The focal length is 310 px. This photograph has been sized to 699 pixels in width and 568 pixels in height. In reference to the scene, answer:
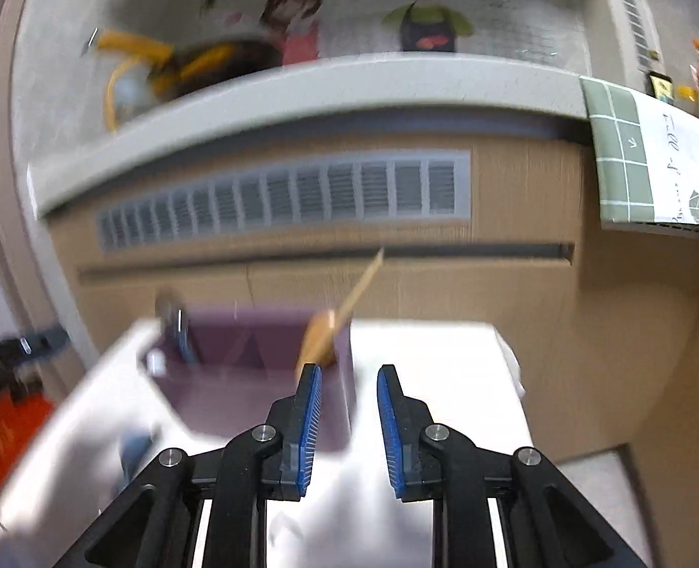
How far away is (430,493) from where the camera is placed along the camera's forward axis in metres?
0.063

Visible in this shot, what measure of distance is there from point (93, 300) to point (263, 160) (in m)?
0.499

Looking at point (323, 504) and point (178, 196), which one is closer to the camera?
point (323, 504)

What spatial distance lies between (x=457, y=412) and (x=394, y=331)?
0.492 ft

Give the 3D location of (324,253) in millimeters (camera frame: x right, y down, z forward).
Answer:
(-31, -39, 387)

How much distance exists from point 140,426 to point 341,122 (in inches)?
16.53

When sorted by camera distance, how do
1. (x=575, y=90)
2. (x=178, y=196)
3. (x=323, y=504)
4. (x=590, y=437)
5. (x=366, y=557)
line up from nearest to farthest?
(x=366, y=557)
(x=323, y=504)
(x=575, y=90)
(x=178, y=196)
(x=590, y=437)

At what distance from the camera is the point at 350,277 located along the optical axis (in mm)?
395

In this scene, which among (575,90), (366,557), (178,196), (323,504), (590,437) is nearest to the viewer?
(366,557)

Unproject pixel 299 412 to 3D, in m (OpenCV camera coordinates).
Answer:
(-0.015, 0.039, 0.087)

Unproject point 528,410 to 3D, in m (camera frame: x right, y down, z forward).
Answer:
(0.324, 0.225, 0.458)

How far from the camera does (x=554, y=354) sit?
39.7cm

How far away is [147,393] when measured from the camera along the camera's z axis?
326mm

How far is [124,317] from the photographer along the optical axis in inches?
19.49

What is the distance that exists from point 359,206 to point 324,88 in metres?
0.140

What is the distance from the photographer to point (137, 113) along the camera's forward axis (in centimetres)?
62.2

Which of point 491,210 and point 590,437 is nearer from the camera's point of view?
point 491,210

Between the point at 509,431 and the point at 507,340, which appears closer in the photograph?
the point at 509,431

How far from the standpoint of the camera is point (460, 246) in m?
0.360

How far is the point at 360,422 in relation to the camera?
0.278 meters

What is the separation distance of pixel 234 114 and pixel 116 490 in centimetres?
42.3

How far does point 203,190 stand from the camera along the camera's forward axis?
36.3 cm

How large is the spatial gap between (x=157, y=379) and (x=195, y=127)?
28.2 centimetres
